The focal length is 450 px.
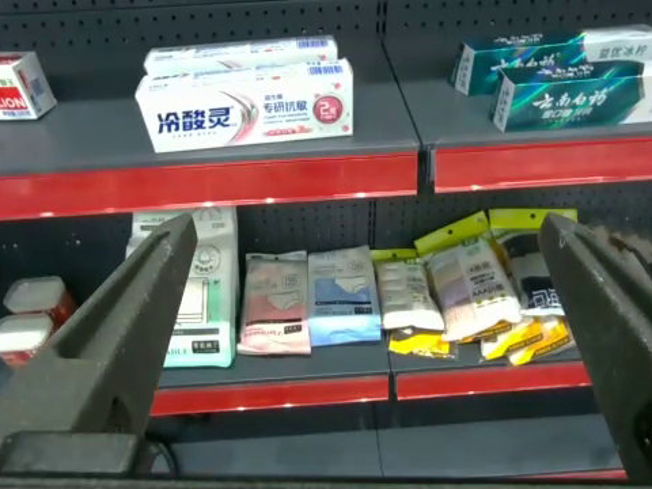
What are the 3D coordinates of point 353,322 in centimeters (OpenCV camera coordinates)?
(4.6, 12.7, 73.1)

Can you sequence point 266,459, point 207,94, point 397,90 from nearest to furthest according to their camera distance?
point 207,94 < point 397,90 < point 266,459

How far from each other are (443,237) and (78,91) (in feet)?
2.02

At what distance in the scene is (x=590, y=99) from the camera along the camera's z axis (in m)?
0.41

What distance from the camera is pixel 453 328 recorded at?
71.4cm

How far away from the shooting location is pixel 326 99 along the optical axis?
1.302ft

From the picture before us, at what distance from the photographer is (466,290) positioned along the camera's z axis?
742mm

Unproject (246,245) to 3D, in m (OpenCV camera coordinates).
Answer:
(-0.149, 0.001, 0.853)

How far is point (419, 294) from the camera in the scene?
0.77 m

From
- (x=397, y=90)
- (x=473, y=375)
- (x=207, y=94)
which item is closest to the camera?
(x=207, y=94)

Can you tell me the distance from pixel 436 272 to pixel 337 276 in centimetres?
18.2

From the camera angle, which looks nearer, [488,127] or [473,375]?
[488,127]

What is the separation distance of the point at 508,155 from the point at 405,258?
0.45 m

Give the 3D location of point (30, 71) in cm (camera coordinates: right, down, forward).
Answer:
(-30.4, -17.8, 46.5)

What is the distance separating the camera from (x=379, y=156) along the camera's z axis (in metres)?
0.41

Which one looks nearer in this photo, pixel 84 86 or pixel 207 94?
pixel 207 94

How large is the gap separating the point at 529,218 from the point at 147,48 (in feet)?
2.25

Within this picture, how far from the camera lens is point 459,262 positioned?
795mm

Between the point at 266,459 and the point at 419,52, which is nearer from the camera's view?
the point at 419,52

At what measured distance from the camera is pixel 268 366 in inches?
28.30

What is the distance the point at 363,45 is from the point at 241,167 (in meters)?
0.33

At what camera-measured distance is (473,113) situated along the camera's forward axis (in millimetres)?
446

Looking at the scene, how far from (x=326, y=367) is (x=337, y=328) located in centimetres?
6.4
